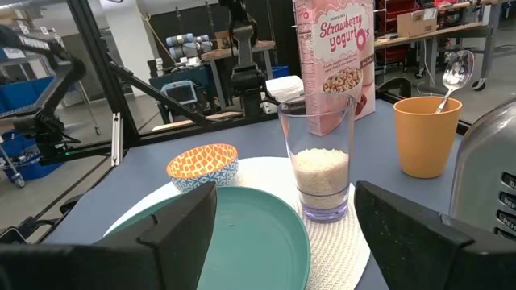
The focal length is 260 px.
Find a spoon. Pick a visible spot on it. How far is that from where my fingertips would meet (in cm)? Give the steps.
Where the fingertips would meet: pixel (285, 190), depth ≈ 10.9 cm
Spoon: pixel (453, 71), depth ≈ 35.2 cm
Forward = object depth - fingertip depth = 35.2 - 10.9 = 24.3 cm
Right of the fingertips ≈ 25.3 cm
Down from the fingertips ≈ -12.1 cm
Distance = sqrt(forward^2 + right^2 + down^2) = sqrt(24.3^2 + 25.3^2 + (-12.1)^2) = 37.1 cm
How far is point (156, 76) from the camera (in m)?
2.745
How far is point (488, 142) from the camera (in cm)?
13.4
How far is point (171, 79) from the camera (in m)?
2.519
